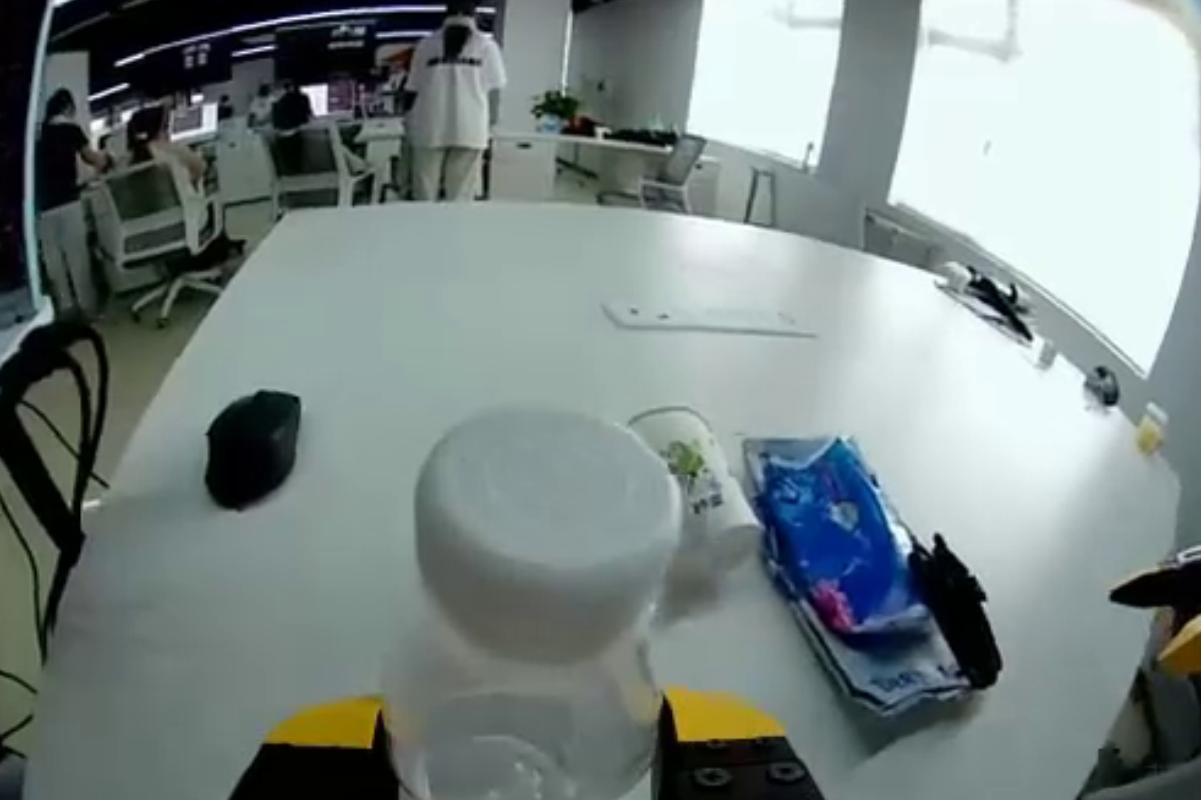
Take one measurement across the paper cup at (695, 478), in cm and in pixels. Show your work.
Physical span: about 9.4 cm
Edges: (673, 406), (725, 572)
Span in pixels = sqrt((725 - 673)^2 + (572 - 406)^2) = 174 px
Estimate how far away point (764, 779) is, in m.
0.063
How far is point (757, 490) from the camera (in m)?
0.312
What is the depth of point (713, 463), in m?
0.254
